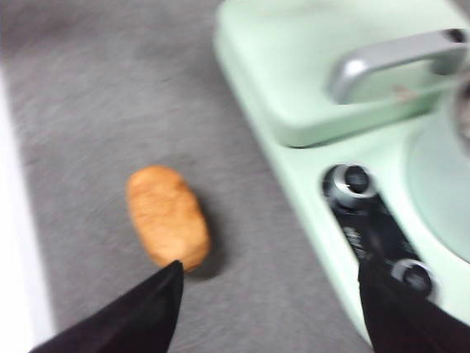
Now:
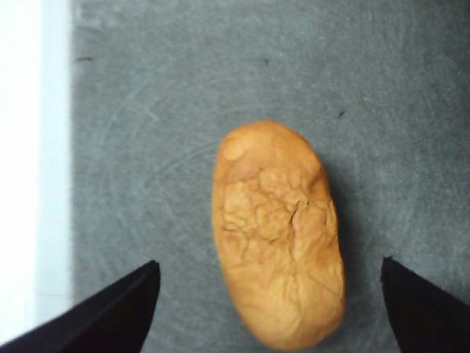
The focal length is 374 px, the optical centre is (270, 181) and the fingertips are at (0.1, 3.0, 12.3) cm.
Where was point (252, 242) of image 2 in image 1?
[154, 218]
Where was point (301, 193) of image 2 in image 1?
[174, 191]
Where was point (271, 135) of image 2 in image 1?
[154, 170]
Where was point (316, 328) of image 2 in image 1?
[195, 248]
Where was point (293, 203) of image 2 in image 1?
[171, 196]
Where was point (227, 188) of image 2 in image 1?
[137, 198]
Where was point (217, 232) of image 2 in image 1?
[134, 219]
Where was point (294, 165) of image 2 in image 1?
[169, 179]
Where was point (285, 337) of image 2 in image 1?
[181, 254]
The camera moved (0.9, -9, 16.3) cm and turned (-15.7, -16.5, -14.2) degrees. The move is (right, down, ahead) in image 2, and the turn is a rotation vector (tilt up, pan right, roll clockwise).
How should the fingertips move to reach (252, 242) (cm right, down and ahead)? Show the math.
Same point in image 1: (154, 218)
Lens distortion: small
With the camera's turn undone = (154, 218) rotated by (15.7, 16.5, 14.2) degrees = (271, 100)
Disparity in y = 100 - 242 = -142 px
Pixels from centre = 100 - 181 = -81 px
Depth = (focal length * move down - pixels from centre * move ahead) / disparity = (374 * (-9) - (-81) * 16.3) / (-142) = (-3366 - (-1320.3)) / (-142) = -2045.7 / (-142) = 14.4 cm
Right of the camera = (x - centre x) * depth / focal length = (252 - 270) * 14.4 / 374 = -0.7 cm
Down from the camera = (y - centre y) * depth / focal length = (242 - 181) * 14.4 / 374 = 2.3 cm
From the fingertips = (right, down, depth) - fingertips = (-0.7, 2.3, 14.4) - (0.1, 3.0, 12.3) = (-0.8, -0.7, 2.1) cm
Would the fingertips close on that exact spot? no
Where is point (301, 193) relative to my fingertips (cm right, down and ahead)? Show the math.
Same point in image 1: (174, 191)
Lens distortion: small
With the camera's turn undone = (174, 191) rotated by (15.7, 16.5, 14.2) degrees = (295, 77)
Disparity in y = 77 - 193 = -116 px
Pixels from centre = 77 - 181 = -104 px
Depth = (focal length * move down - pixels from centre * move ahead) / disparity = (374 * (-9) - (-104) * 16.3) / (-116) = (-3366 - (-1695.2)) / (-116) = -1670.8 / (-116) = 14.4 cm
Right of the camera = (x - centre x) * depth / focal length = (301 - 270) * 14.4 / 374 = 1.2 cm
Down from the camera = (y - centre y) * depth / focal length = (193 - 181) * 14.4 / 374 = 0.5 cm
From the fingertips = (right, down, depth) - fingertips = (1.2, 0.5, 14.4) - (0.1, 3.0, 12.3) = (1.1, -2.5, 2.1) cm
Would the fingertips close on that exact spot? no
